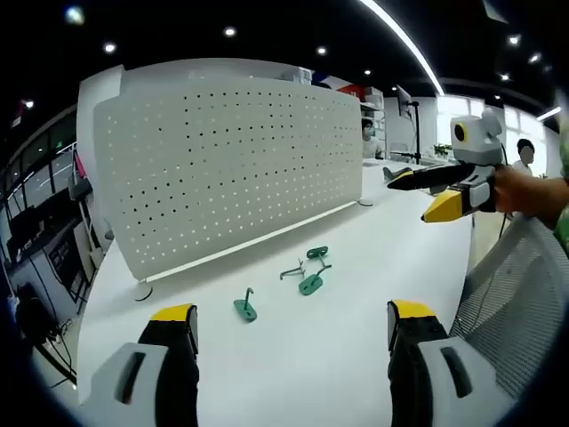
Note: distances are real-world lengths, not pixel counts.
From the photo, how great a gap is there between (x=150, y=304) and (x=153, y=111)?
0.342m

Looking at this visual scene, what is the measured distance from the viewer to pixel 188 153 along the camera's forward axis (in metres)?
0.291

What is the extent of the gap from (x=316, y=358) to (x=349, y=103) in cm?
62.7

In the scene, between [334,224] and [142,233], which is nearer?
[142,233]

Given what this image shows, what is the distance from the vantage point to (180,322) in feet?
0.245

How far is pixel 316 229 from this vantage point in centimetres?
47.6

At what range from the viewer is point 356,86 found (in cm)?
376.2

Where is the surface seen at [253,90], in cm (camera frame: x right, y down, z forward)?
(-7.4, -26.3, 32.0)

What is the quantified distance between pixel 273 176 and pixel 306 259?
193mm

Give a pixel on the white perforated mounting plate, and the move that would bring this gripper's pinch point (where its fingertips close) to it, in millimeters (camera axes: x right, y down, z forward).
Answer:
(231, 169), offset (-112, -146, 228)

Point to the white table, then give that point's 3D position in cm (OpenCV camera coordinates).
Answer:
[356, 356], at (7.9, 16.2, 16.5)

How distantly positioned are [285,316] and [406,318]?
19.9 cm

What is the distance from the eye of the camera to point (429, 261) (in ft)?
0.967

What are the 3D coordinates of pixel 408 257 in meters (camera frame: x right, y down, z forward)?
(0.242, 0.081, 0.320)

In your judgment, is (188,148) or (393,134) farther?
(393,134)

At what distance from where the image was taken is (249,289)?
0.240 meters

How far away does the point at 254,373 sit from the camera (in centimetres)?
15.5

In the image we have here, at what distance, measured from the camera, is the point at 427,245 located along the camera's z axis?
1.126ft

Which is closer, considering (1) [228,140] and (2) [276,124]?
(1) [228,140]
